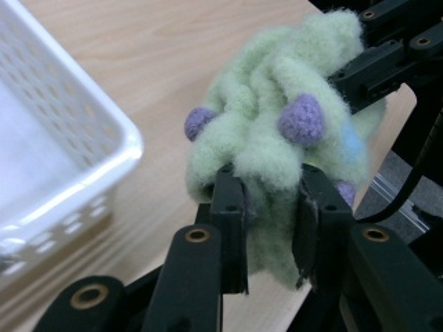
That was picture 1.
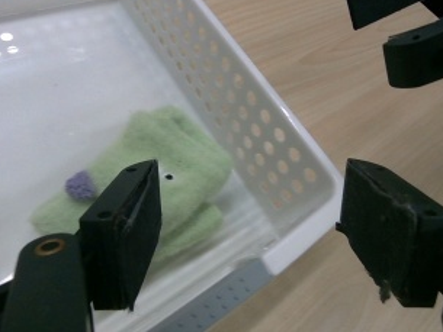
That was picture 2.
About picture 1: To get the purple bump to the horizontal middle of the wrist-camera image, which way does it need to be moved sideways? Left
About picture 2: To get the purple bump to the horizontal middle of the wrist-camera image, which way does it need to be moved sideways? Right
